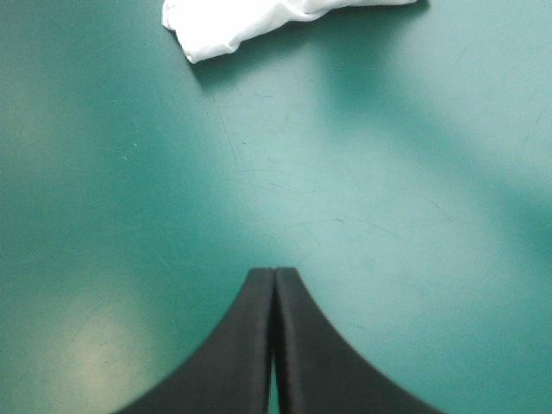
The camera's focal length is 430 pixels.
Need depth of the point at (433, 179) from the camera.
334 millimeters
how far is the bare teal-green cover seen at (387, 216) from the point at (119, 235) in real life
210 millimeters
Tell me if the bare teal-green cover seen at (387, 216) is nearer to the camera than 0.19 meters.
no
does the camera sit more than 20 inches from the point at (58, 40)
no
